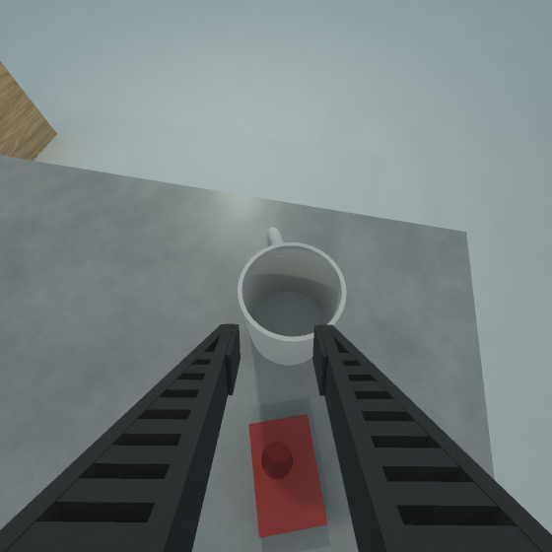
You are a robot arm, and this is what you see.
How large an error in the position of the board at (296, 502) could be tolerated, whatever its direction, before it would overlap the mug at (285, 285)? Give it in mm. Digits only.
41
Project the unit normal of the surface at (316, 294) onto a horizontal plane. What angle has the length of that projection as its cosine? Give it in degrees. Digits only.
0
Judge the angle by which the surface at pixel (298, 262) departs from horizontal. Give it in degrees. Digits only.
90
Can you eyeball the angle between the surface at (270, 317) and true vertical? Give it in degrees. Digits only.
90
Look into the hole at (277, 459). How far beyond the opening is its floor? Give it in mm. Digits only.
8
